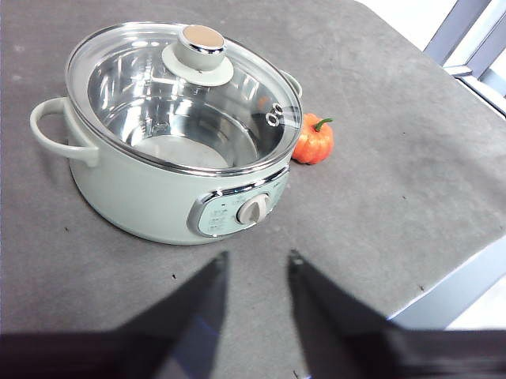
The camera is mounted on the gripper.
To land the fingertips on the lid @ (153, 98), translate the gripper 132 mm left, 21 mm up and 351 mm forward.
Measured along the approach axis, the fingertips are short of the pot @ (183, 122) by 381 mm.
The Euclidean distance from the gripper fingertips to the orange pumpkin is 419 mm.
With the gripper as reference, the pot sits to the left.
